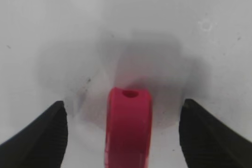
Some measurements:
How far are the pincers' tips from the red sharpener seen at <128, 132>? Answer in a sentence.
The red sharpener seen at <128, 132> is 25 millimetres away.
